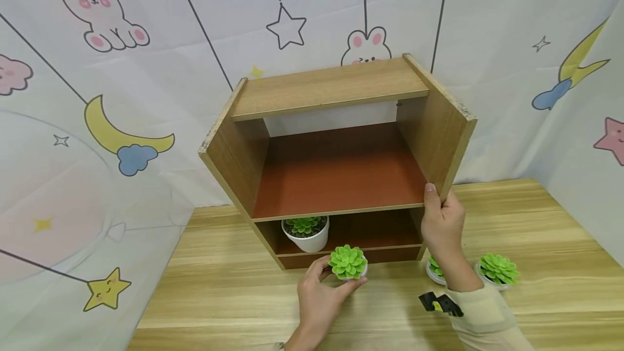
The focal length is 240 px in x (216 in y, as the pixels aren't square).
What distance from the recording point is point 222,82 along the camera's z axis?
48.1 cm

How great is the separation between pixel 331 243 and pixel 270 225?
0.194 meters

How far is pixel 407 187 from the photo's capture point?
0.403 m

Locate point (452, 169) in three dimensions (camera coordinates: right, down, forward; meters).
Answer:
(0.180, -0.008, 0.314)

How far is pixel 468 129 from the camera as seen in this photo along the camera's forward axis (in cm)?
26.6

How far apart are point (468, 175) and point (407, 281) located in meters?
0.378

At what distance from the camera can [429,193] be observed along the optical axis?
1.193 feet

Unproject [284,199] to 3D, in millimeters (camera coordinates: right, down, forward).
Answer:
(-56, 47, 421)

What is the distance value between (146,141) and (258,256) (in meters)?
0.414

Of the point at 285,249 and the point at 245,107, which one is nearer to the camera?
the point at 245,107

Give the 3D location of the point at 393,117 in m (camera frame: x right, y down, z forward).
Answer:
(0.174, -0.146, 0.538)

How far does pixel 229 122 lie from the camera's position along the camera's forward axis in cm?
36.3

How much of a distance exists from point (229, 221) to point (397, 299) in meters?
0.494

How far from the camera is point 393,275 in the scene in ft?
1.712

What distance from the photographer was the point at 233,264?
0.596 metres

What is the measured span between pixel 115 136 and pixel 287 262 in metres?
0.493

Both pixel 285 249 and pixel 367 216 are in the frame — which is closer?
pixel 285 249

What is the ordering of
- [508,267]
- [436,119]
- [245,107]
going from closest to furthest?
[436,119], [245,107], [508,267]

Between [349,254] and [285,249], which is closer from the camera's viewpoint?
[349,254]

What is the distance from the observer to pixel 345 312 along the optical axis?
0.479 meters

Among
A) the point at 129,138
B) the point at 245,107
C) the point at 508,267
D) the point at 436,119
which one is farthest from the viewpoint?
the point at 129,138

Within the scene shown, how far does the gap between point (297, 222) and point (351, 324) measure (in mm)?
248

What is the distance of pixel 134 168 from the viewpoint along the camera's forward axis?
56.7 cm
